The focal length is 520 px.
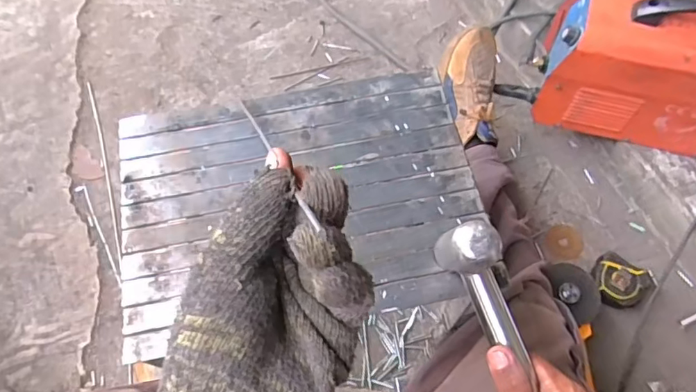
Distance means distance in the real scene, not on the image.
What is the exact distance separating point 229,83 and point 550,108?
0.611m

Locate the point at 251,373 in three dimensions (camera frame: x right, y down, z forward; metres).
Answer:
(-0.043, 0.079, 0.230)

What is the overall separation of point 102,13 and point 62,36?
3.92 inches

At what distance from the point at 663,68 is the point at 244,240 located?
0.672 meters

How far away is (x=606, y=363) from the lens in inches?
31.19

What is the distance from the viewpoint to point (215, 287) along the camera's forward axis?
23.0 centimetres

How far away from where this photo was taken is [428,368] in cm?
51.0

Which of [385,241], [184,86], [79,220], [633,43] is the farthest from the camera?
[184,86]

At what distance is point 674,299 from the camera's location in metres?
0.854

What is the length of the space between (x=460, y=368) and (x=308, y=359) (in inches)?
11.35

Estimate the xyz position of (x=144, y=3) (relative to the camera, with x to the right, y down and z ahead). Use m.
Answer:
(-0.459, -0.433, 1.164)

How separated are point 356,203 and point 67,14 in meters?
0.999

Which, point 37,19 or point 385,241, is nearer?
point 385,241

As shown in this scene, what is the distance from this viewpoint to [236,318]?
0.745 feet

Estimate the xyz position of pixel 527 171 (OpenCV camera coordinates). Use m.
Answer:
(0.332, -0.046, 0.956)

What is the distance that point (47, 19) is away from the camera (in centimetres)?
115.3

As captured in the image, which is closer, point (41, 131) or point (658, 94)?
point (658, 94)

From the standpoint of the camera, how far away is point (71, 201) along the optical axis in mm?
950

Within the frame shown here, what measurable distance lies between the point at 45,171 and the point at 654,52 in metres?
1.033

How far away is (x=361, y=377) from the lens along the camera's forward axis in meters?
0.801

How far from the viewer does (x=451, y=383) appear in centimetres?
47.9

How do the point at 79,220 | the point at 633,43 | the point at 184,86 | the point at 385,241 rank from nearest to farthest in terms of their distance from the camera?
1. the point at 385,241
2. the point at 633,43
3. the point at 79,220
4. the point at 184,86
